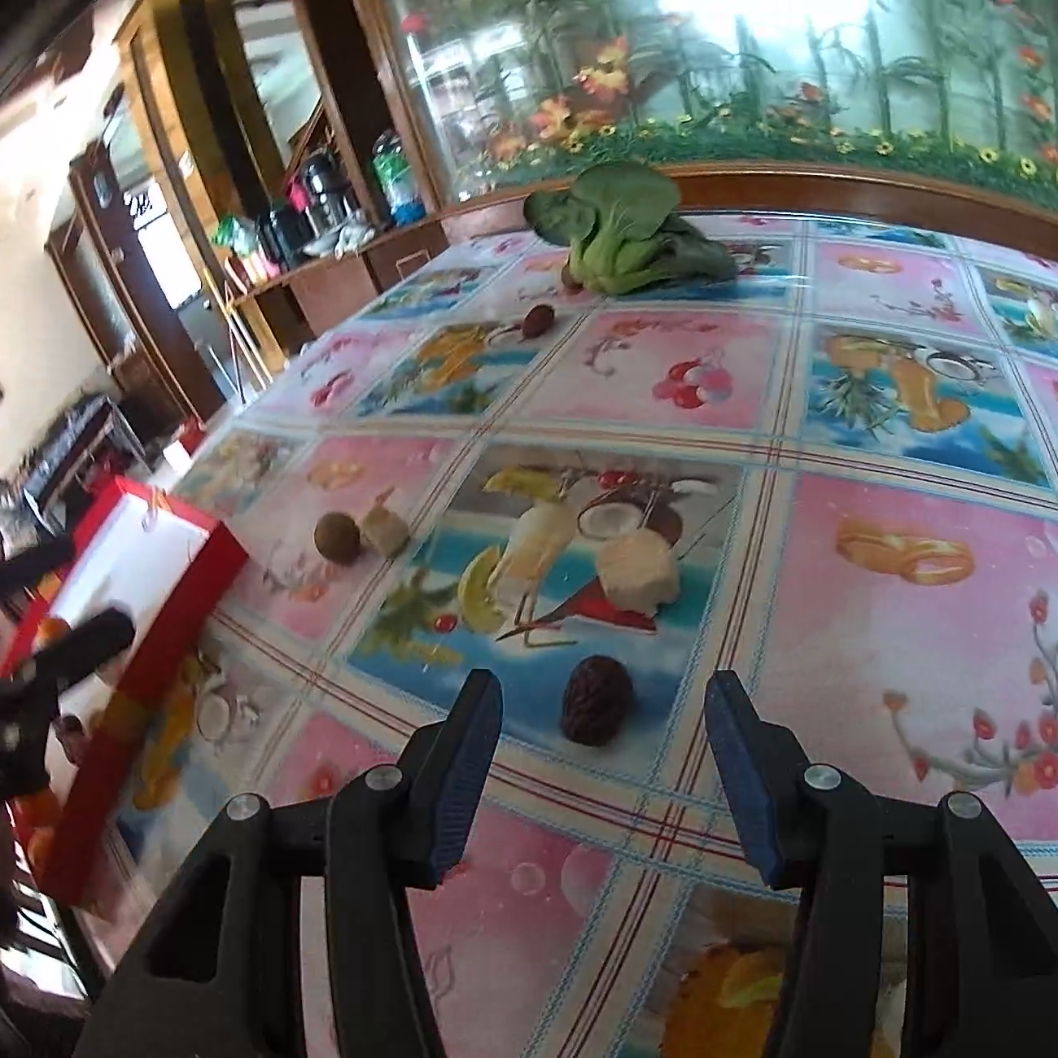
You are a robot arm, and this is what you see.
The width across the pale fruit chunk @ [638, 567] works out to 2.4cm.
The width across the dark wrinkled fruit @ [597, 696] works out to 1.9cm.
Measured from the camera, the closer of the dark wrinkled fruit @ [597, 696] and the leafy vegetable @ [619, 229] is the dark wrinkled fruit.
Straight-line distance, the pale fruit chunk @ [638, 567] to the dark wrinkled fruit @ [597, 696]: 4.2cm.
